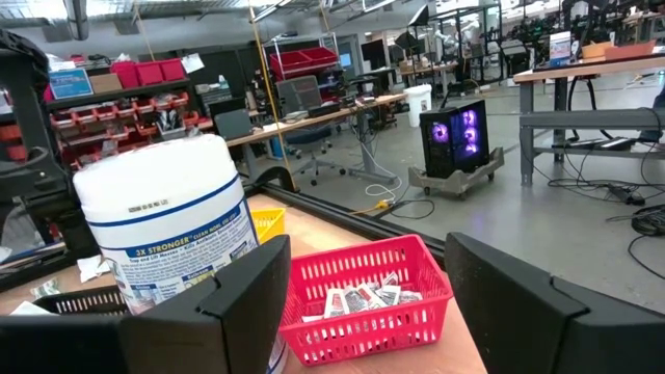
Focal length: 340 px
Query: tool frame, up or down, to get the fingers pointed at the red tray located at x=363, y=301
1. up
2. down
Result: 2
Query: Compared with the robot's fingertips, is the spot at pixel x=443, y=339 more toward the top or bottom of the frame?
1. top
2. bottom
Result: 2
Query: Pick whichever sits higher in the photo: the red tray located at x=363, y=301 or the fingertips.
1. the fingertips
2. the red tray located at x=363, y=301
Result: 1
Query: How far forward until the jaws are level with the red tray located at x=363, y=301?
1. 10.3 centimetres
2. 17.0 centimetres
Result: 2
